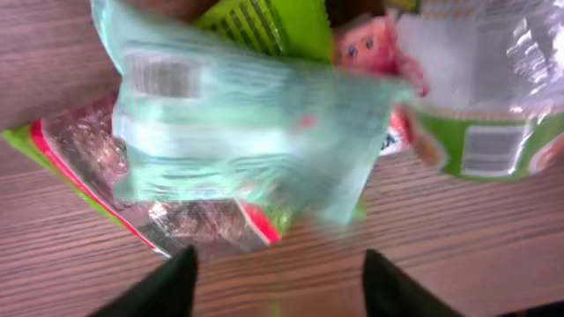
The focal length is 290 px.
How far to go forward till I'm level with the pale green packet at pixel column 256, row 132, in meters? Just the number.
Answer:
0.037
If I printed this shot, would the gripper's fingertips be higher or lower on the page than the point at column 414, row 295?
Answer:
higher
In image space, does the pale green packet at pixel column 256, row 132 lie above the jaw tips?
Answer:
yep
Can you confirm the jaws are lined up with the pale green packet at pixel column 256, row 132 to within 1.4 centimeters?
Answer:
nope
